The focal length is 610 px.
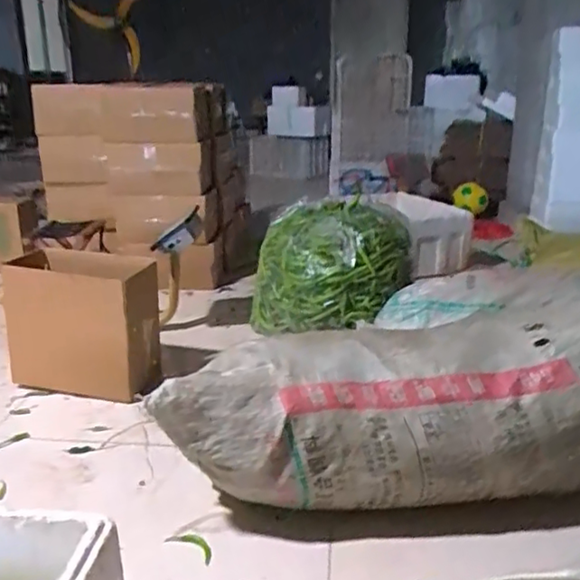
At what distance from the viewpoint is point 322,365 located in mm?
1101

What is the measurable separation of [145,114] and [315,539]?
1.84 metres

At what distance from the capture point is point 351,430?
41.31 inches

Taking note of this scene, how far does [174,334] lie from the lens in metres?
2.05

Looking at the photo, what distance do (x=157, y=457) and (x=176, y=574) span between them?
1.045ft

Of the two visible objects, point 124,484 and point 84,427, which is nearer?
point 124,484

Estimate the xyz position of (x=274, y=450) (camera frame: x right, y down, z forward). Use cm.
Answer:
(-2.6, 26.6, 101.8)

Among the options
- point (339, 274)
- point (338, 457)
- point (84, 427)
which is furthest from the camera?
point (339, 274)

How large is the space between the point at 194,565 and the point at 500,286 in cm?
101.3

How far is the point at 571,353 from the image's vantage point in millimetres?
1103

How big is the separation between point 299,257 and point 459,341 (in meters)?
0.71

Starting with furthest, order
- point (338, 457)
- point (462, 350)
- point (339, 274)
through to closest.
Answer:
point (339, 274) → point (462, 350) → point (338, 457)

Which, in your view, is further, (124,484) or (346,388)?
(124,484)

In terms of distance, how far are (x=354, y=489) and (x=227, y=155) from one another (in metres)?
1.60

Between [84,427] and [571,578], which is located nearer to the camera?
[571,578]

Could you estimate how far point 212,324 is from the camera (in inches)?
83.40

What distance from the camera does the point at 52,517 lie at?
0.78 metres

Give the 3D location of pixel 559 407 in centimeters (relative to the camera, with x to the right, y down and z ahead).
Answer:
(47.3, 20.7, 107.4)

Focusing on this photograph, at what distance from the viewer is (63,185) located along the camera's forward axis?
275.1cm

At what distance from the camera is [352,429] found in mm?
1049

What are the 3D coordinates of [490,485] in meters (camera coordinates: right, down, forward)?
(0.355, 0.347, 1.088)

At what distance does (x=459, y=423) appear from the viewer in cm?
105.0

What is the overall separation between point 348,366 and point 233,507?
0.37 m
